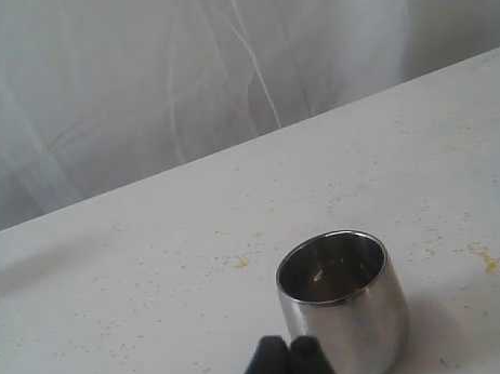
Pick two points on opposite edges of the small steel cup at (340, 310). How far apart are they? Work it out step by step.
Actual size ≈ 7.2 cm
Opposite edges: (288, 329), (401, 288)
Apparent size = √((401 − 288)² + (329 − 288)²) = 120 px
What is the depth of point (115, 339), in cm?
44.1
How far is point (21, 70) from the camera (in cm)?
71.3
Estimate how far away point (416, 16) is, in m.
0.751
